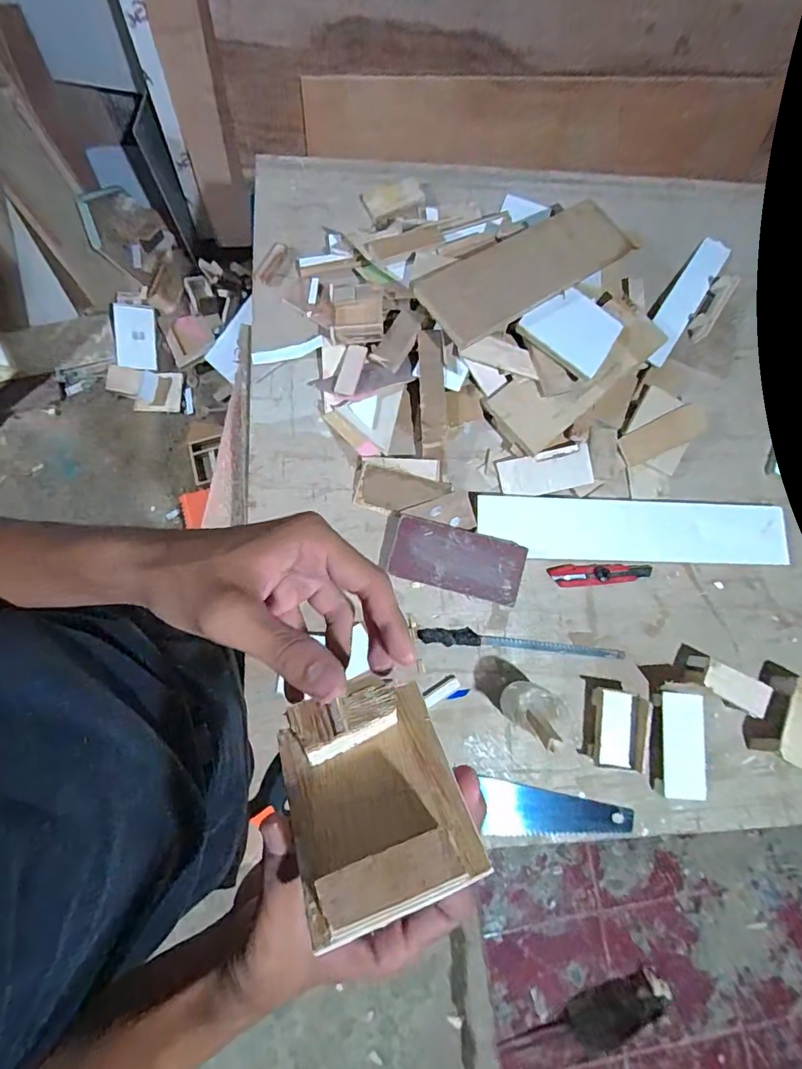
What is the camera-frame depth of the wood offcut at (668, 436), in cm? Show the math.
Edge pixels: (621, 455), (705, 415)
Physical size parallel to the image plane ≈ 15.1 cm
Size in pixels = √((705 - 621)² + (455 - 415)²) = 93 px
Focal length ≈ 490 px
Distance = focal length · physical size / size in pixels = 490 · 15.1 / 93 = 79.6 cm
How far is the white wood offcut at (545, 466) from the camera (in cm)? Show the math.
Edge pixels: (499, 483), (592, 463)
Physical size parallel to the image plane ≈ 15.0 cm
Size in pixels = √((592 - 499)² + (483 - 463)²) = 95 px
Distance = focal length · physical size / size in pixels = 490 · 15.0 / 95 = 77.4 cm
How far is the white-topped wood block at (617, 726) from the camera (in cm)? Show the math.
Edge pixels: (621, 691), (621, 770)
Physical size parallel to the image plane ≈ 11.4 cm
Size in pixels = 770 - 691 = 79 px
Distance = focal length · physical size / size in pixels = 490 · 11.4 / 79 = 70.7 cm
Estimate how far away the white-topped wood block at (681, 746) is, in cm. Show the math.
Edge pixels: (683, 692), (684, 801)
Physical size parallel to the image plane ≈ 16.0 cm
Size in pixels = √((684 - 683)² + (801 - 692)²) = 109 px
Distance = focal length · physical size / size in pixels = 490 · 16.0 / 109 = 71.9 cm
